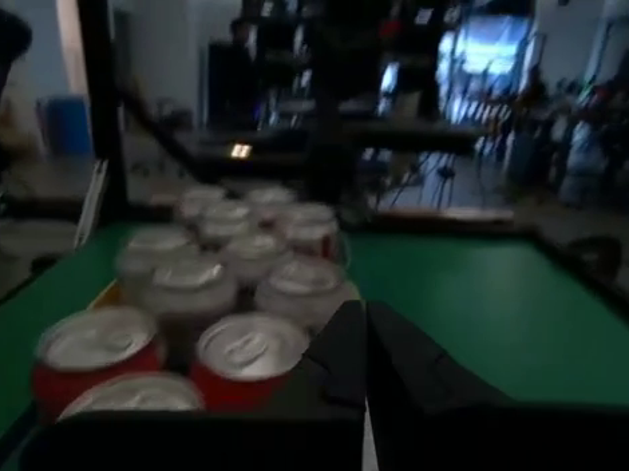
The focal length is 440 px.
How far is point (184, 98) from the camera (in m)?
3.956
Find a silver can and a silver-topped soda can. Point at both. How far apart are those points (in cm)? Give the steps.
Silver can: at (153, 392), depth ~ 17.8 cm
Silver-topped soda can: at (304, 289), depth ~ 27.6 cm
Gap in the image plane ~ 7.0 cm
Depth gap = 27.6 - 17.8 = 9.8 cm
Total distance = sqrt(gap in the image plane**2 + depth gap**2) = sqrt(7.0**2 + 9.8**2) = 12.0 cm
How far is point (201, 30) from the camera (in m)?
3.765
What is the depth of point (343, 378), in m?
0.066
